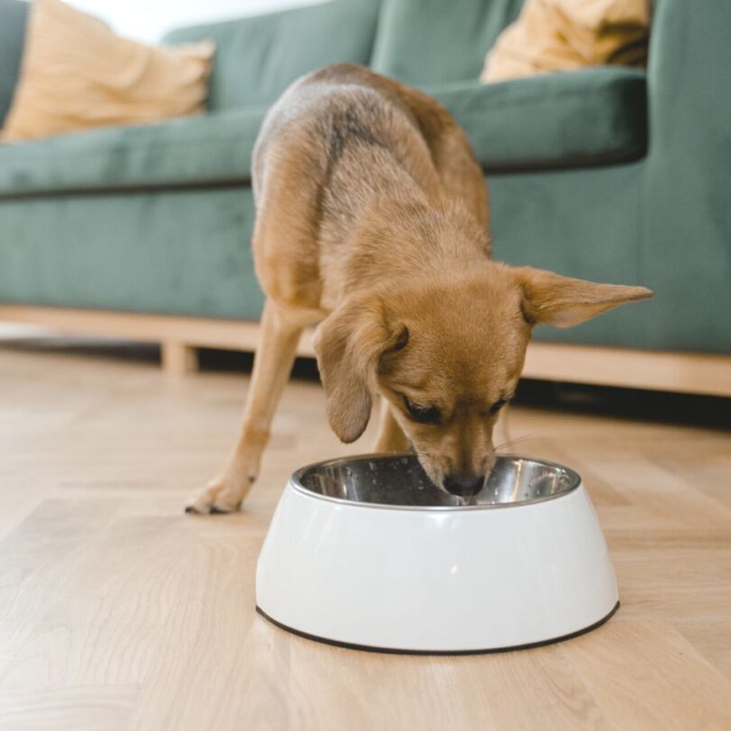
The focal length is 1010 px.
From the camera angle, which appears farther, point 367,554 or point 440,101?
point 440,101

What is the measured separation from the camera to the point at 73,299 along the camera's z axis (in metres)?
3.65

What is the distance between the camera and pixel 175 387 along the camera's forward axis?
323cm

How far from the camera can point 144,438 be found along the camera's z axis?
2.40m

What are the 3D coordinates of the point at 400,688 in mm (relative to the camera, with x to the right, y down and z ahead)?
(35, 324, 1008)

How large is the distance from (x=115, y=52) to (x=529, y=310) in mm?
3157

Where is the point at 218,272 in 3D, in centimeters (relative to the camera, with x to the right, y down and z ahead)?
(-45, -29, 314)

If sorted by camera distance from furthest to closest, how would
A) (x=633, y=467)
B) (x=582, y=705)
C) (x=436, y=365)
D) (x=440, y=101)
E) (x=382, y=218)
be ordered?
(x=440, y=101) > (x=633, y=467) > (x=382, y=218) > (x=436, y=365) > (x=582, y=705)

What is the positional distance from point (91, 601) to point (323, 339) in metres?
0.44

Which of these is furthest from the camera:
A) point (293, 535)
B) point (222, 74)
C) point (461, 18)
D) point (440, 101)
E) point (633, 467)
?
point (222, 74)

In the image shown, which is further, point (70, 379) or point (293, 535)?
point (70, 379)

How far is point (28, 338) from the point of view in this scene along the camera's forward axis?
201 inches

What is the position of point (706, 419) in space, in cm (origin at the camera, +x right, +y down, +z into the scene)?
(88, 14, 258)

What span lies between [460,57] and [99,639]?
9.37 feet

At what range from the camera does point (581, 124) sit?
2288mm

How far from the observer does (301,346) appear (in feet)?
9.67

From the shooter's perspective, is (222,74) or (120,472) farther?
(222,74)

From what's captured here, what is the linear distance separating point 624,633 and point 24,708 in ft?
2.12

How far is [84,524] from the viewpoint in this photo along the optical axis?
166cm

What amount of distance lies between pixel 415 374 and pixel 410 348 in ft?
0.12

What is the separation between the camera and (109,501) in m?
1.81

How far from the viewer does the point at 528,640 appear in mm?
1093

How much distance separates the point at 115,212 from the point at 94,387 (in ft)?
1.99
